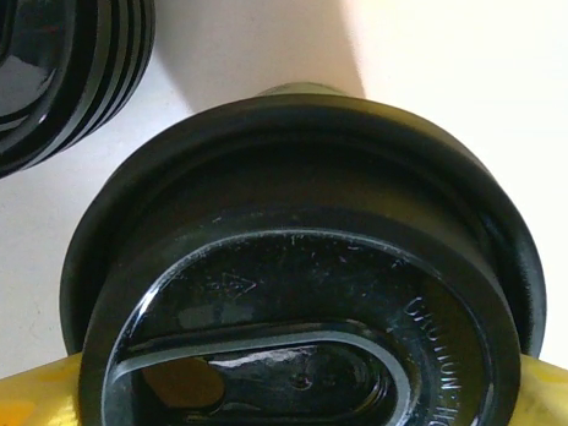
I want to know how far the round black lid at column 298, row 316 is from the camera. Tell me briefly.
Its depth is about 76 mm.

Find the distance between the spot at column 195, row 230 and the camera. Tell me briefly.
Roughly 67 mm.

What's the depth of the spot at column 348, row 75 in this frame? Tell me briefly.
The spot at column 348, row 75 sits about 175 mm away.

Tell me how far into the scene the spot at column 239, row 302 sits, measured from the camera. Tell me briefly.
About 75 mm from the camera.

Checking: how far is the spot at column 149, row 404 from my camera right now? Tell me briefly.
Roughly 85 mm.

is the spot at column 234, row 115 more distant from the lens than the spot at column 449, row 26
No

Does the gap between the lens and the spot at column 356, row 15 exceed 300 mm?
No

